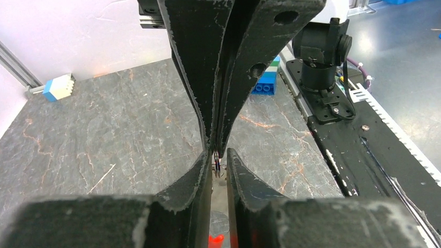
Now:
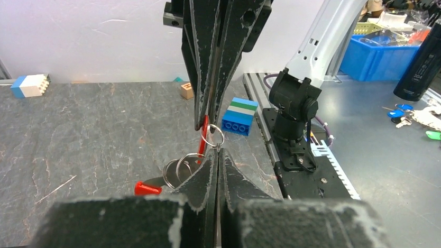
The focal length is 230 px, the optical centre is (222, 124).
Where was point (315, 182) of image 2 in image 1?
[355, 130]
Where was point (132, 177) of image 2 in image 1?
[165, 157]
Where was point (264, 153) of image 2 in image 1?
[294, 109]
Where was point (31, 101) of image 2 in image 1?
[63, 102]
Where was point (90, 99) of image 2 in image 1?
[113, 89]
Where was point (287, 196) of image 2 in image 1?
[326, 150]
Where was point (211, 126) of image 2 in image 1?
moved
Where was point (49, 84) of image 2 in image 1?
[75, 83]
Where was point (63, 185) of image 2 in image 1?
[106, 174]
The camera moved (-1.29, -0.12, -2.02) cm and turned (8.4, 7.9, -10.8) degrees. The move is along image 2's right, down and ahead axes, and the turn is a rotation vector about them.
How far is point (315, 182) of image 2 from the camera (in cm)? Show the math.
Same point in image 1: (355, 130)
Lens distortion: small
Without the rotation = (355, 130) rotated by (-8.4, -7.9, 10.8) degrees = (312, 183)
Disparity in x = 312 - 315 = -3 px, too small to triangulate
Depth ≈ 42.2 cm
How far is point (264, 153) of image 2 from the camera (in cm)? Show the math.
Same point in image 1: (294, 109)
Lens distortion: small
Without the rotation = (294, 109) rotated by (-8.4, -7.9, 10.8) degrees = (259, 153)
Disparity in x = 259 - 264 = -5 px, too small to triangulate
Depth ≈ 47.8 cm
